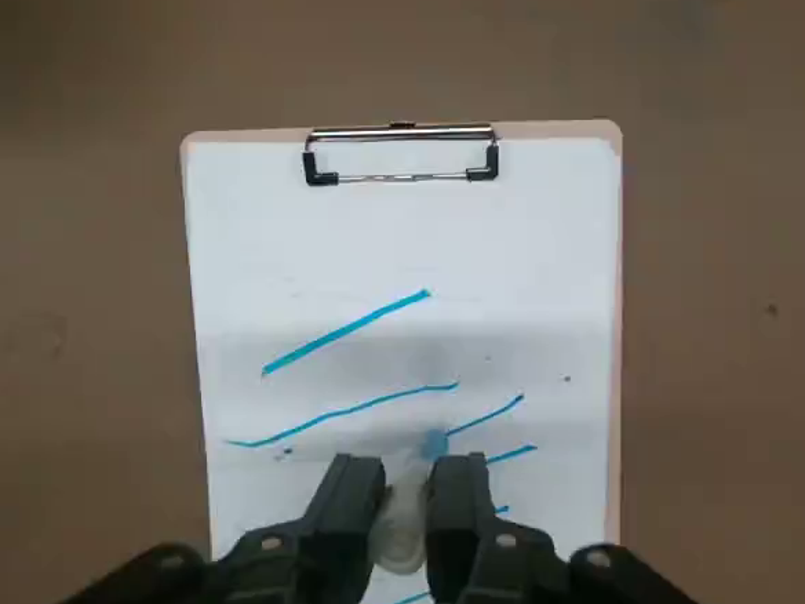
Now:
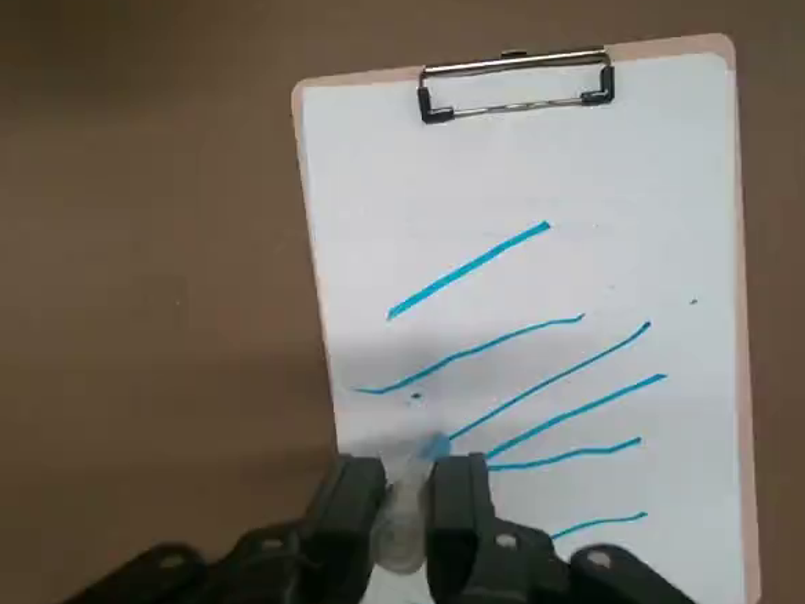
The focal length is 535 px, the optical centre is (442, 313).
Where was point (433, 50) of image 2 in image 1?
[318, 117]
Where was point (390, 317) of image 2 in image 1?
[266, 373]
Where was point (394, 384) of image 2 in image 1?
[267, 438]
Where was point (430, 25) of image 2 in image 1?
[321, 90]
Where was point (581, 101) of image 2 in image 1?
[465, 176]
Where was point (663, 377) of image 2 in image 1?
[533, 448]
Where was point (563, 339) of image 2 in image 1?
[435, 406]
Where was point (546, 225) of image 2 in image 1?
[426, 293]
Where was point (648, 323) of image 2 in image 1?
[521, 396]
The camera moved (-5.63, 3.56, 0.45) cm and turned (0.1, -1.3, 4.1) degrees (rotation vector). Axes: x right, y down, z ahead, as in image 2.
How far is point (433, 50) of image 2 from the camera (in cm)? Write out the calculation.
In image 1: (318, 117)
Lens distortion: small
Corrected for the turn = (318, 117) rotated by (-0.1, 1.3, -4.1) degrees = (317, 128)
Shift in x = 317 − 433 = -116 px
Pixels from centre = 317 − 442 = -125 px
Depth = (focal length × move right − pixels from centre × move ahead) / shift = (535 × (-5.63) − (-125) × 0.45) / (-116) = (-3012.05 − (-56.25)) / (-116) = -2955.8 / (-116) = 25.5 cm
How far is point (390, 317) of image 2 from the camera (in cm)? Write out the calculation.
In image 1: (266, 373)
Lens distortion: small
Corrected for the turn = (266, 373) rotated by (-0.1, 1.3, -4.1) degrees = (284, 385)
Shift in x = 284 − 390 = -106 px
Pixels from centre = 284 − 442 = -158 px
Depth = (focal length × move right − pixels from centre × move ahead) / shift = (535 × (-5.63) − (-158) × 0.45) / (-106) = (-3012.05 − (-71.1)) / (-106) = -2940.95 / (-106) = 27.7 cm
